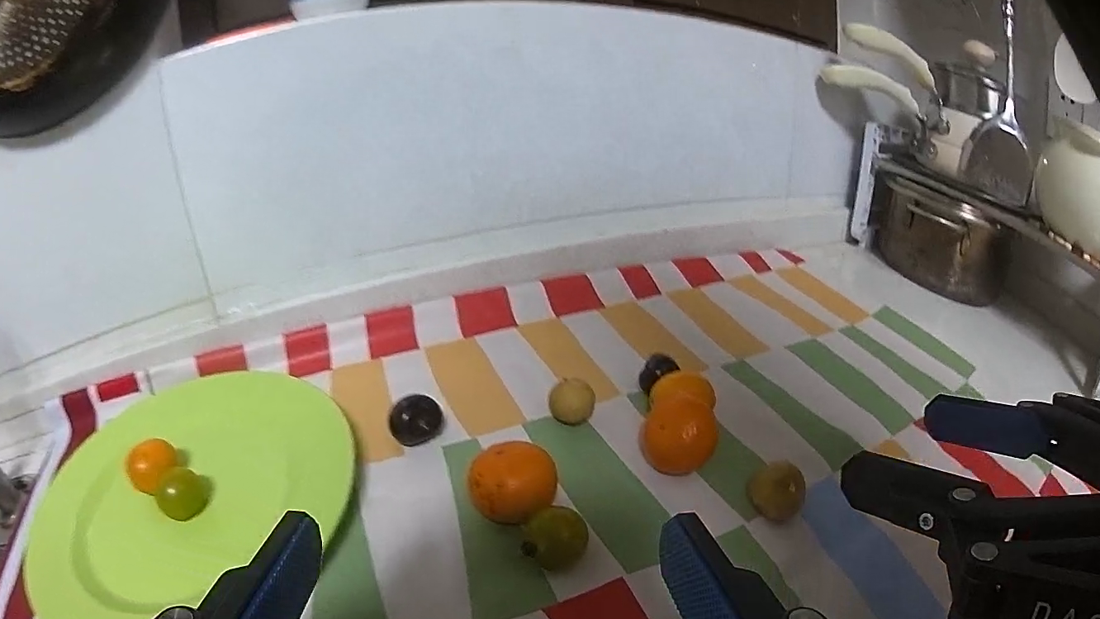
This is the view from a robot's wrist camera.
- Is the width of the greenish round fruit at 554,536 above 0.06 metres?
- No
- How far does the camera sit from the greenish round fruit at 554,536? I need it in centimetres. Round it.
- Looks like 20 centimetres.
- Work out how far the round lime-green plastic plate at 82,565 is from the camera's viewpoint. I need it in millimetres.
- The camera is 196 millimetres from the round lime-green plastic plate at 82,565.
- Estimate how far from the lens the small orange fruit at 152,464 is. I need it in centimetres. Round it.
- Roughly 24 centimetres from the viewpoint.
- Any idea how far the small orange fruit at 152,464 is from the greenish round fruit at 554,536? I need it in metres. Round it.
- Around 0.22 metres, point to point.
